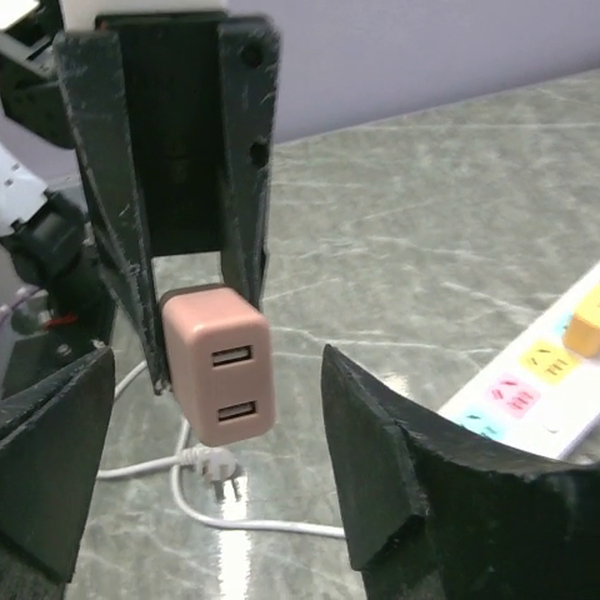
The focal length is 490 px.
<question>If the robot's leftward approach in the camera view was meant to end in line with the yellow plug at column 596, row 318, which error did it make, stopped short or overshot?</question>
<answer>Overshot</answer>
<question>To bring the white power strip at column 536, row 400 to the middle of the view, should the viewport pan right or left?</question>
<answer>Right</answer>
